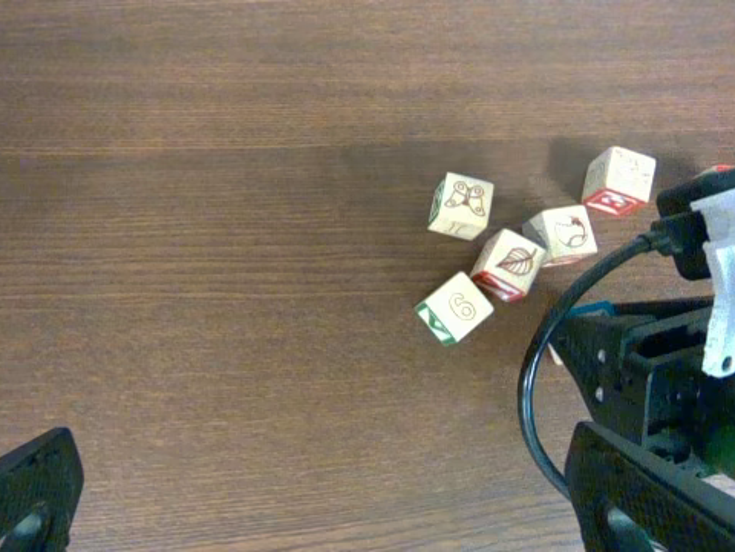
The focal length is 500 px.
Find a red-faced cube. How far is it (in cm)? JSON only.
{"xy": [620, 169], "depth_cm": 31.6}
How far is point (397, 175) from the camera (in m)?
0.341
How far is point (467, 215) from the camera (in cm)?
30.4
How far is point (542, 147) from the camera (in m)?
0.352
